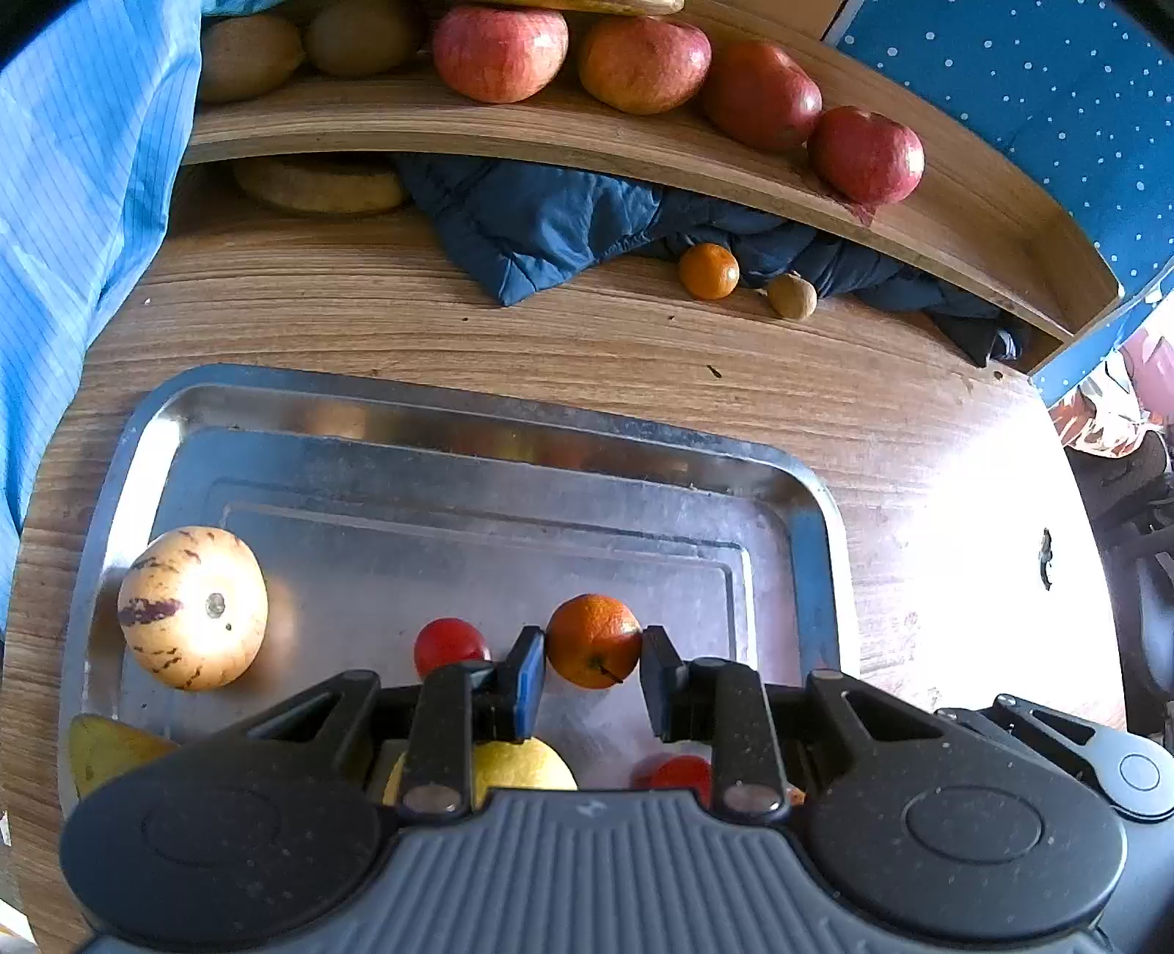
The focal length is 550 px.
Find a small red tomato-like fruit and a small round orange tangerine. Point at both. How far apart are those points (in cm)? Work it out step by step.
Small red tomato-like fruit: pixel (450, 644), depth ~ 15.8 cm
Small round orange tangerine: pixel (593, 641), depth ~ 13.7 cm
Offset across the image ~ 4.4 cm
Depth offset = 15.8 - 13.7 = 2.1 cm
Straight-line distance = sqrt(offset across the image**2 + depth offset**2) = sqrt(4.4**2 + 2.1**2) = 4.9 cm
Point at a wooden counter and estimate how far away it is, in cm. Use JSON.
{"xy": [660, 344], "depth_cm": 25.4}
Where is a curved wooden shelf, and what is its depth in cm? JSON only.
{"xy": [513, 128], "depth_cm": 20.1}
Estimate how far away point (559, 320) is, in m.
0.244
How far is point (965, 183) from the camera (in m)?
0.298
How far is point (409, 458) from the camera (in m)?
0.195
